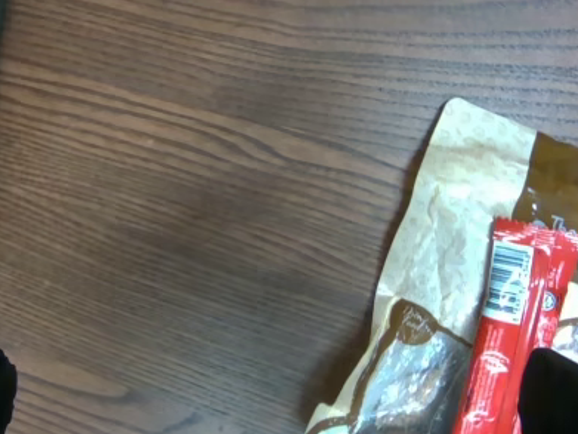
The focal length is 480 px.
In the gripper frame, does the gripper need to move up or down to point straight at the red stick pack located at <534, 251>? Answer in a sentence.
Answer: For pointing at the red stick pack located at <534, 251>, the required vertical shift in the gripper's frame is down.
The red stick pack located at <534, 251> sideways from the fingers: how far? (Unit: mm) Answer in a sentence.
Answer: Measured sideways from the fingers, the position of the red stick pack located at <534, 251> is 116 millimetres right.
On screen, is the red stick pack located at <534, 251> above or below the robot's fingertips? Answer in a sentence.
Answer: The red stick pack located at <534, 251> appears above the robot's fingertips in the picture.
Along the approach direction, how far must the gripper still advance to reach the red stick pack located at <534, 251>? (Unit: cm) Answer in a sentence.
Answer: The axial distance from the jaws to the red stick pack located at <534, 251> is 10 centimetres.
